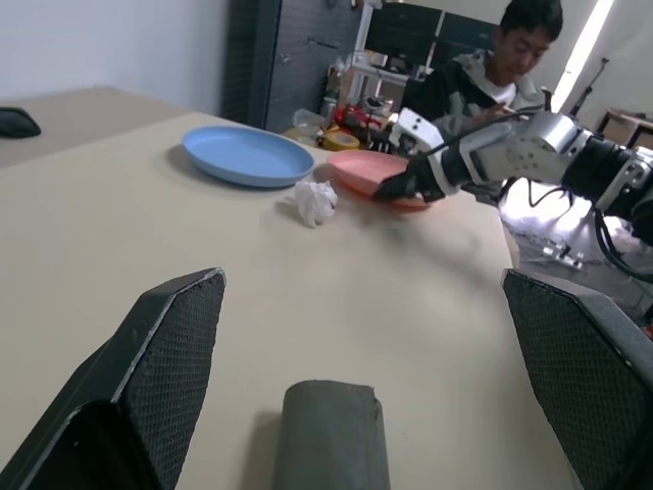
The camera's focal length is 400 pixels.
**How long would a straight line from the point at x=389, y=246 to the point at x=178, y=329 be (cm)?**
41.1 cm

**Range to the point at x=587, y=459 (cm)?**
6.9 cm

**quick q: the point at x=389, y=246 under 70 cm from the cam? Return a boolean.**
True

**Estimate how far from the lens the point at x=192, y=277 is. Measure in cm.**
8.9 cm

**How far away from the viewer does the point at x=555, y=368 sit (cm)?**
7.9 cm

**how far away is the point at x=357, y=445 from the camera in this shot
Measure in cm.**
20.4 cm

